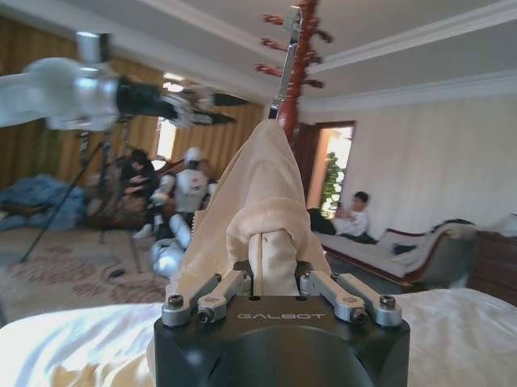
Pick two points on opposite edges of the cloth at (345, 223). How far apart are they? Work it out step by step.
Real size ≈ 49.5 cm
Edge pixels: (333, 223), (368, 223)
Size in pixels = 368 − 333 = 35 px
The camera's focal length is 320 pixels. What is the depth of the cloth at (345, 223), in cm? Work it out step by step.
Depth = focal length × real size / size in pixels = 320 × 49.5 / 35 = 452.6 cm
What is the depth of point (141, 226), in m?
3.842
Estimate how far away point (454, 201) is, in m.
3.478
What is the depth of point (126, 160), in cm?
383.3
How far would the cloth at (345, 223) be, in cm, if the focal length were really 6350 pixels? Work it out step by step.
Depth = focal length × real size / size in pixels = 6350 × 49.5 / 35 = 8980.7 cm
